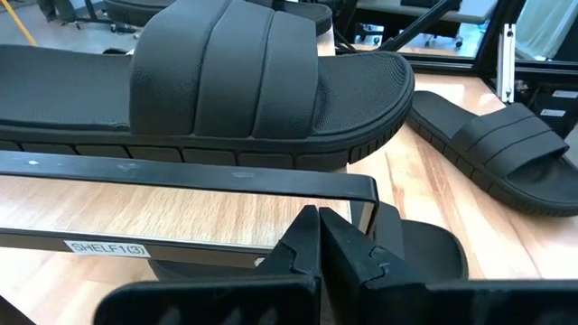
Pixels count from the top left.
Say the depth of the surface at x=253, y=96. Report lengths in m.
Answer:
0.125 m.
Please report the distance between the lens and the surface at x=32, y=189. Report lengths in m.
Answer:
0.122 m.
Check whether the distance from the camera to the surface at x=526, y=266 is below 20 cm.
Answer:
No.
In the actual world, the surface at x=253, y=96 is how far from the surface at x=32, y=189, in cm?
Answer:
10.1 cm.
